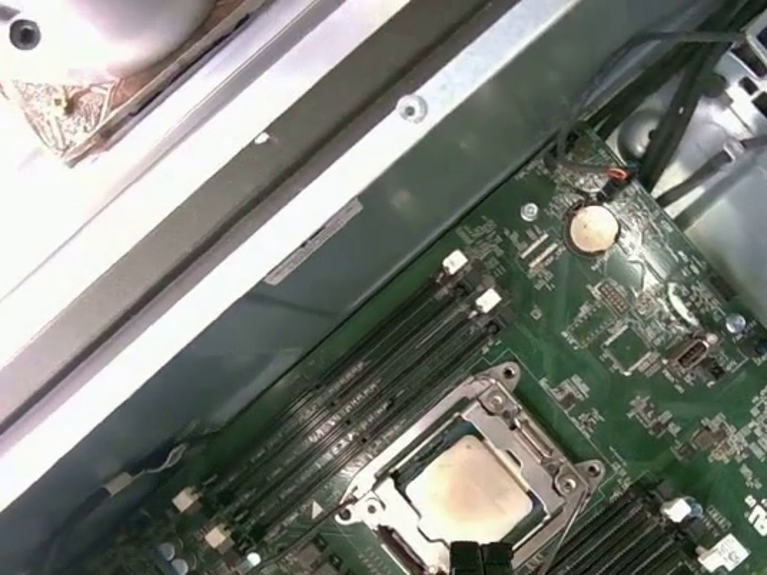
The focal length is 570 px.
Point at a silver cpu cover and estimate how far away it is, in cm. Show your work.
Pixel: (472, 472)
Edge pixels: (393, 557), (541, 429)
Span in the image = √((541 − 393)² + (557 − 429)²) = 196 px
True span ≈ 8.2 cm
Distance = focal length × true span / span in the image = 570 × 8.2 / 196 = 23.8 cm
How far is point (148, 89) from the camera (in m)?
0.263
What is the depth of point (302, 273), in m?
0.151
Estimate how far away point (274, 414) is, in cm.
24.6
